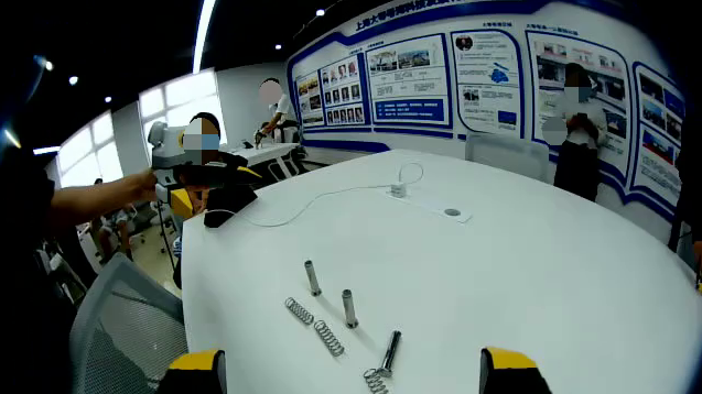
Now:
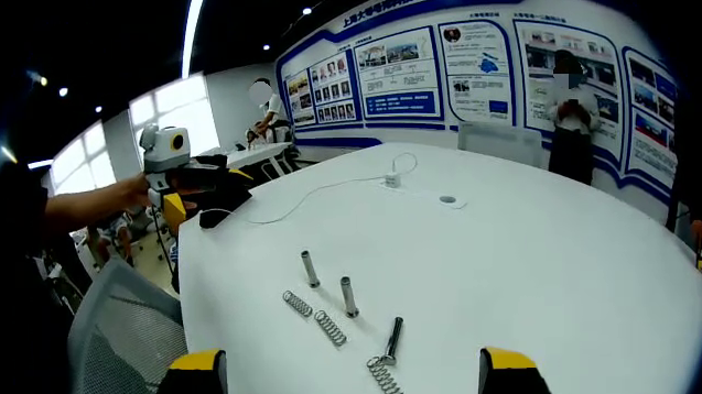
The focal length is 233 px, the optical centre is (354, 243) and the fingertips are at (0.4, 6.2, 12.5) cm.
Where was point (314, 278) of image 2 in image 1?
[316, 287]
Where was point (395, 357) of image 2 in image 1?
[391, 369]
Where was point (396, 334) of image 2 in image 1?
[393, 347]
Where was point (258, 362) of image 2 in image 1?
[258, 366]
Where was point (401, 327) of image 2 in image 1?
[399, 340]
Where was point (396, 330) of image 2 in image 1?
[393, 343]
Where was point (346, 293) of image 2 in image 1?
[347, 305]
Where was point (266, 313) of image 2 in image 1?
[267, 318]
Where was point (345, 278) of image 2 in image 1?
[347, 291]
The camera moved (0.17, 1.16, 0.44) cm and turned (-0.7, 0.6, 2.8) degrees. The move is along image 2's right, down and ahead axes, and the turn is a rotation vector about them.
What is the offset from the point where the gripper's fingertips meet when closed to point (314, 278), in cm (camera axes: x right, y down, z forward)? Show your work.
In image 1: (316, 287)
Lens distortion: small
Without the rotation = (316, 287) rotated by (0.7, -0.6, -2.8) degrees = (316, 286)
Disparity in y = 286 - 278 = 8 px, too small to triangulate
Depth by eye ~ 33.1 cm
Right of the camera ~ -5.8 cm
Down from the camera ~ 5.1 cm
From the fingertips = (right, down, depth) - fingertips = (-5.8, 5.1, 33.1) - (0.4, 6.2, 12.5) = (-6.2, -1.1, 20.6) cm
Between the fingers? no
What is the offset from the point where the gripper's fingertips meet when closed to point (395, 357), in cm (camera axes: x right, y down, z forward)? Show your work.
In image 1: (391, 369)
Lens distortion: too large to triangulate
Depth by eye ~ 22.4 cm
Right of the camera ~ 4.3 cm
Down from the camera ~ 12.1 cm
From the fingertips = (right, down, depth) - fingertips = (4.3, 12.1, 22.4) - (0.4, 6.2, 12.5) = (3.9, 5.9, 9.9) cm
Between the fingers? no
